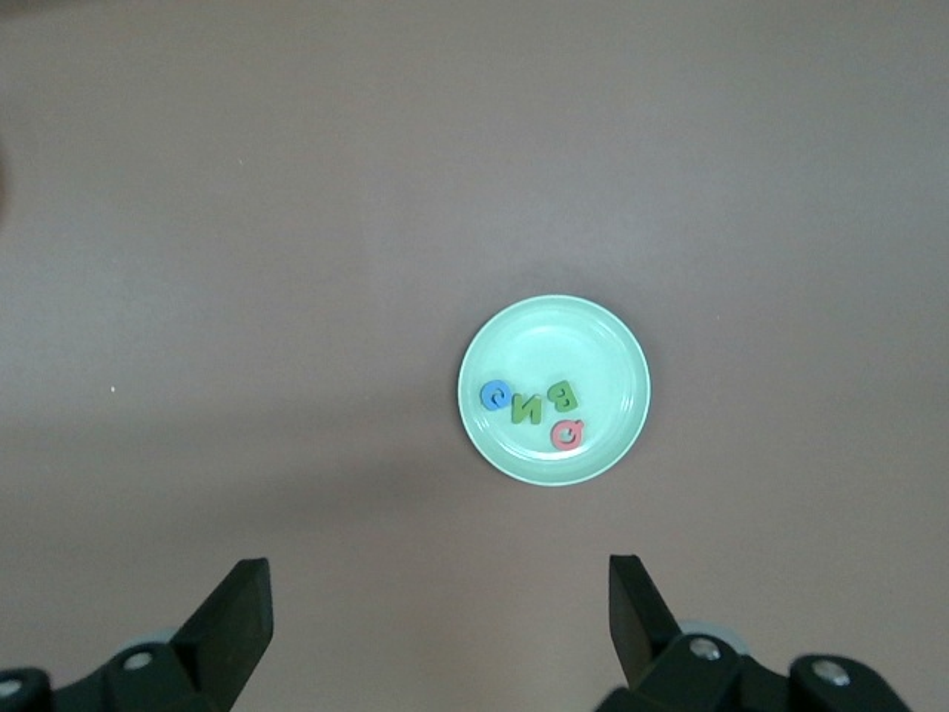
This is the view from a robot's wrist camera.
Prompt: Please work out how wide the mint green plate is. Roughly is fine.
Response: 200 millimetres.

